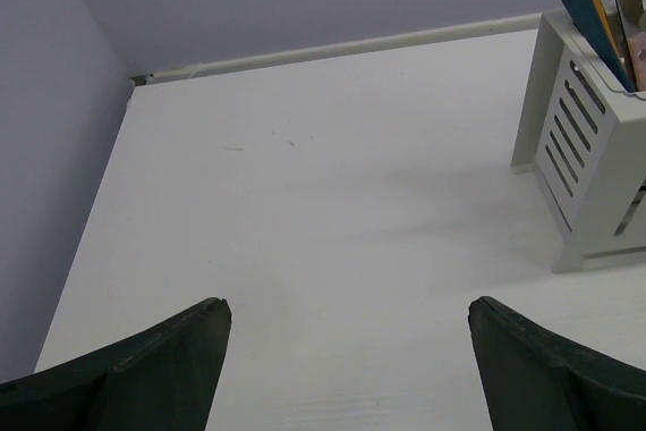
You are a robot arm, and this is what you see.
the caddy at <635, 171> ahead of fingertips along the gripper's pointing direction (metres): 0.10
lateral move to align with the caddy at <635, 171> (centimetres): 15 to the right
